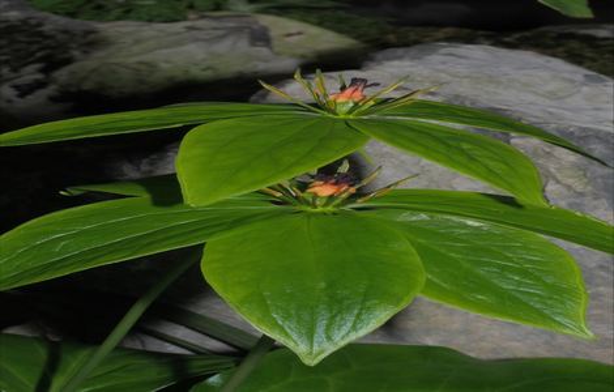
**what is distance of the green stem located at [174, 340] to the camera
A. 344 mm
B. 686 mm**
B

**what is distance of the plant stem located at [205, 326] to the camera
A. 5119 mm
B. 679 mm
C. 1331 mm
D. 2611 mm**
B

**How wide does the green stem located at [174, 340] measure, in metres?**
0.004 m

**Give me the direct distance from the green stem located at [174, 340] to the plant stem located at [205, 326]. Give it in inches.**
0.7 in

